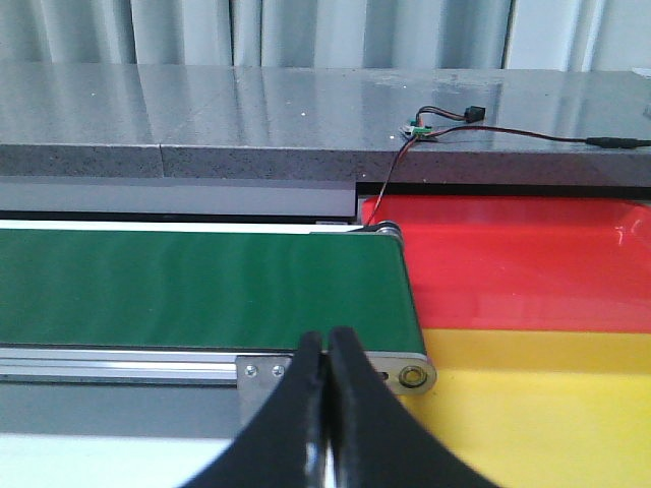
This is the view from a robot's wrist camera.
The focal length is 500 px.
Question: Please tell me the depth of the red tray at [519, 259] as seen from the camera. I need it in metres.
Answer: Maybe 0.525 metres.

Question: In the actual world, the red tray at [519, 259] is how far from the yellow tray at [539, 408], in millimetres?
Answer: Roughly 215 millimetres in a straight line.

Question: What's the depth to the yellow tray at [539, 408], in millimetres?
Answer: 339 millimetres.

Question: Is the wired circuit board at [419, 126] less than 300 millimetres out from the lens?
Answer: no

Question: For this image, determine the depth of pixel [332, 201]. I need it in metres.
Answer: Maybe 0.602 metres.

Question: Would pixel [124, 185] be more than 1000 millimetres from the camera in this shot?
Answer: no

